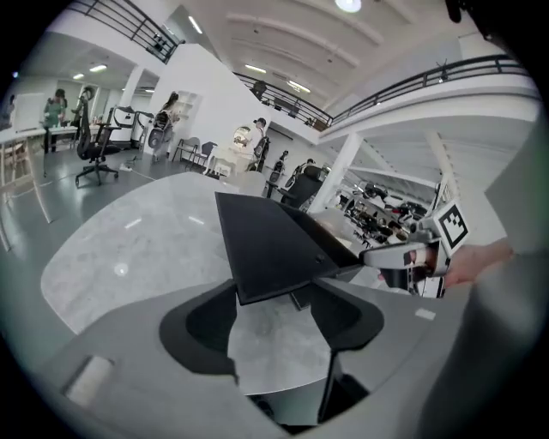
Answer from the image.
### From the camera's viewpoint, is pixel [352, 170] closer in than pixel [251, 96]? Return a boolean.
True

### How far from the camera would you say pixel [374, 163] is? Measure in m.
3.2 meters.

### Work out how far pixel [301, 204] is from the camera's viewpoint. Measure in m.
1.6 meters.

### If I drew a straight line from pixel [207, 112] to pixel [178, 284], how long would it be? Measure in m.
4.3 meters.

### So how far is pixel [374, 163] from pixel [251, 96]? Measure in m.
4.0 meters.

